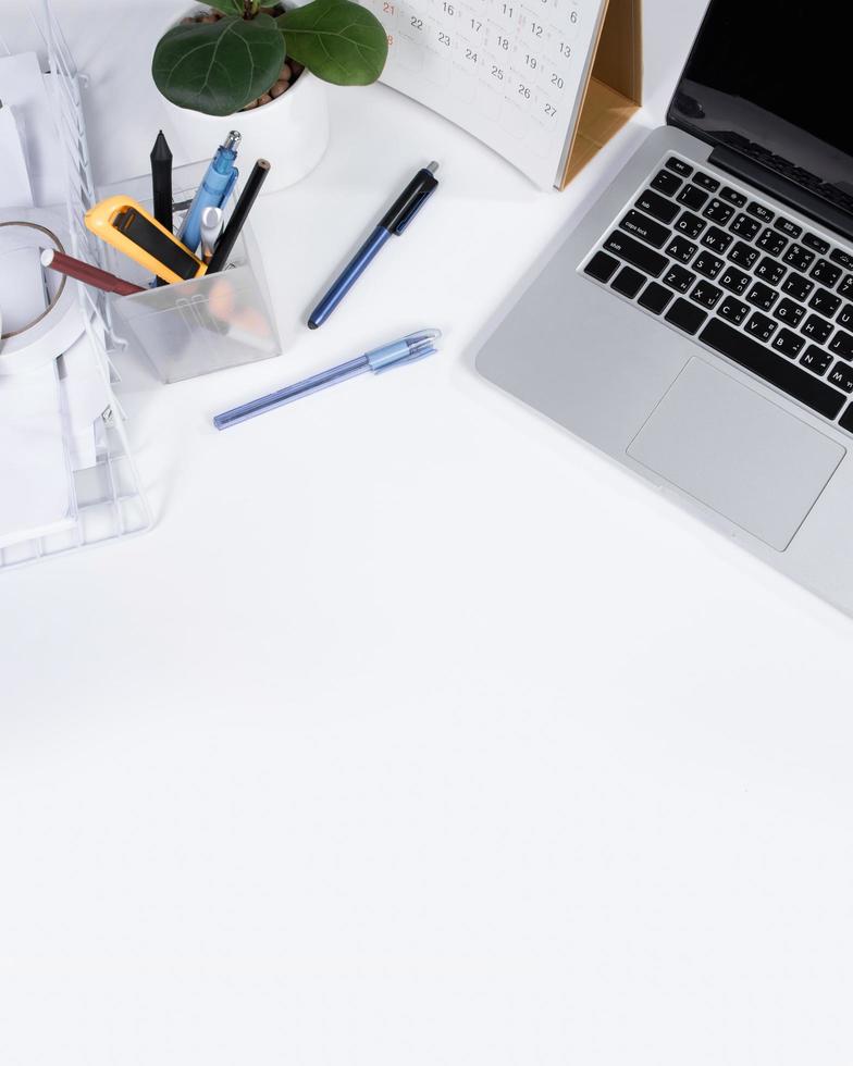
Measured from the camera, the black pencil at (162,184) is 30.7 in away.
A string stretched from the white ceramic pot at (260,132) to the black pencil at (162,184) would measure 3.8 in.
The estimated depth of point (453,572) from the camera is 32.9 in.
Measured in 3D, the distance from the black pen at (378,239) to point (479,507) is 7.1 in.
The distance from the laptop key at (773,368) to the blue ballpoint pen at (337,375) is 10.2 in.
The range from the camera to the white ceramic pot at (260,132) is 33.5 in.
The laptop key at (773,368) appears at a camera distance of 33.1 in.
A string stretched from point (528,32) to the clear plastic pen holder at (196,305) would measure 9.7 in.
